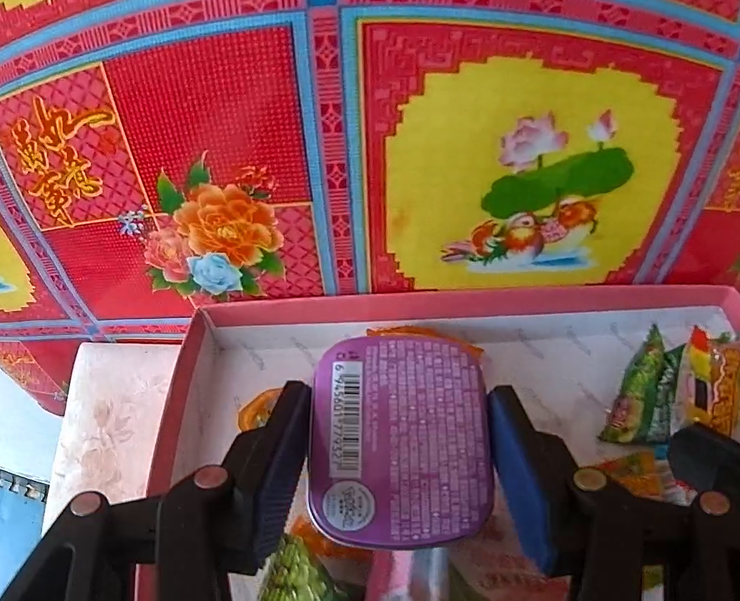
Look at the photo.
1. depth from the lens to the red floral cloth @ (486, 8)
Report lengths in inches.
3.9 inches
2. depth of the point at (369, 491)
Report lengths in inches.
3.9 inches
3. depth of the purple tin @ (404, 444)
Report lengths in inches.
4.1 inches
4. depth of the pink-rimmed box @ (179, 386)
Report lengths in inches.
6.5 inches
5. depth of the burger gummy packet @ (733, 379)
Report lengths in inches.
4.4 inches
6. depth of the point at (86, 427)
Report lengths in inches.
7.1 inches
